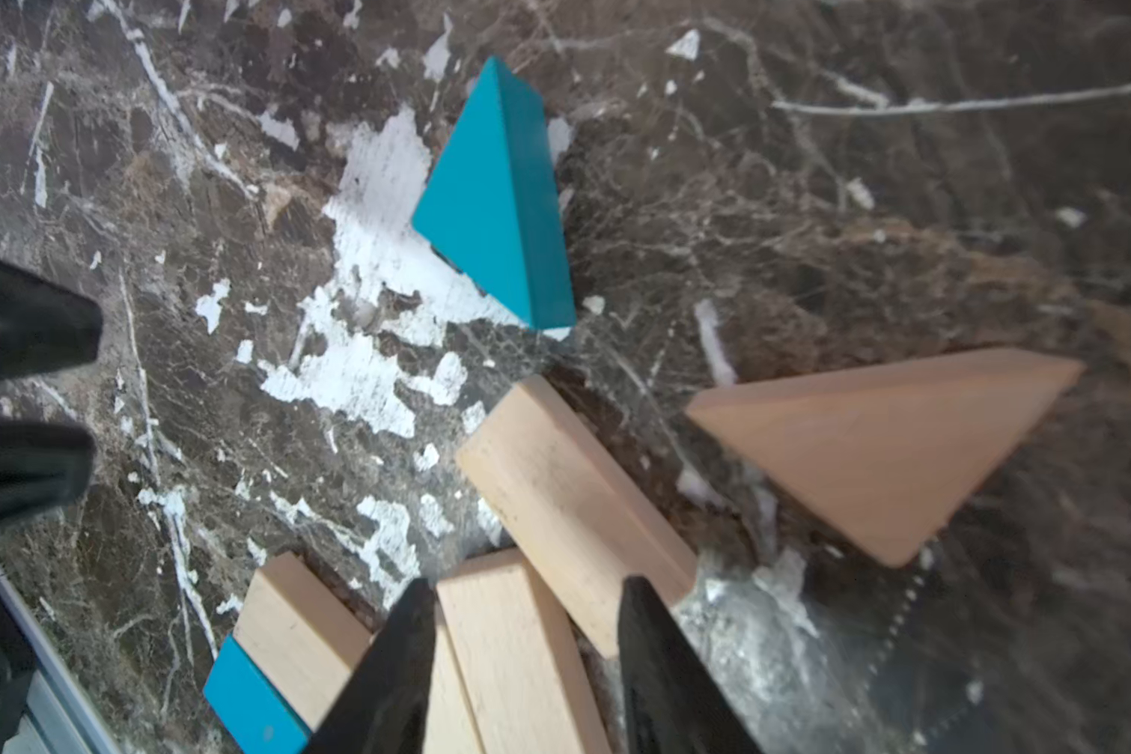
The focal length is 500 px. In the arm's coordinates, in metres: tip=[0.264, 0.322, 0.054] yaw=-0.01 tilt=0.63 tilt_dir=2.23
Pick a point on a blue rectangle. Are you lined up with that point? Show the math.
Blue rectangle: pixel (254, 706)
Spot straight below the gripper: (577, 548)
Error right in the image ≈ -0.116 m
Error up in the image ≈ -0.071 m
Image right, in the arm's axes = (cos(yaw), sin(yaw)) = (cos(-0.01), sin(-0.01)) = (1.000, -0.010)
Image up, in the arm's axes = (-sin(yaw), cos(yaw)) = (0.010, 1.000)
Move = error right × image right + error up × image up = -0.116 × (1.000, -0.010) + (-0.071) × (0.010, 1.000) = (-0.117, -0.070) m
New position = tip + move = (0.264, 0.322) + (-0.117, -0.070) = (0.147, 0.252) m
Distance to move = √((-0.117)² + (-0.070)²) = 0.136 m
Lined up (within 0.02 m)? 0.136 ≥ 0.02, so no
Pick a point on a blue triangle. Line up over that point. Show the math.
Blue triangle: pixel (500, 204)
Spot straight below the gripper: (577, 548)
Error right in the image ≈ -0.011 m
Error up in the image ≈ 0.075 m
Image right, in the arm's axes = (cos(yaw), sin(yaw)) = (cos(-0.01), sin(-0.01)) = (1.000, -0.010)
Image up, in the arm's axes = (-sin(yaw), cos(yaw)) = (0.010, 1.000)
Move = error right × image right + error up × image up = -0.011 × (1.000, -0.010) + 0.075 × (0.010, 1.000) = (-0.010, 0.075) m
New position = tip + move = (0.264, 0.322) + (-0.010, 0.075) = (0.254, 0.397) m
Distance to move = √((-0.010)² + 0.075²) = 0.076 m
Lined up to begin with (within 0.02 m)? 0.076 ≥ 0.02, so no
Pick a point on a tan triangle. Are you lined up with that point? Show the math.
Tan triangle: pixel (900, 445)
Spot straight below the gripper: (577, 548)
Error right in the image ≈ 0.061 m
Error up in the image ≈ 0.033 m
Image right, in the arm's axes = (cos(yaw), sin(yaw)) = (cos(-0.01), sin(-0.01)) = (1.000, -0.010)
Image up, in the arm's axes = (-sin(yaw), cos(yaw)) = (0.010, 1.000)
Move = error right × image right + error up × image up = 0.061 × (1.000, -0.010) + 0.033 × (0.010, 1.000) = (0.061, 0.032) m
New position = tip + move = (0.264, 0.322) + (0.061, 0.032) = (0.325, 0.354) m
Distance to move = √(0.061² + 0.032²) = 0.069 m
Lined up (within 0.02 m)? 0.069 ≥ 0.02, so no
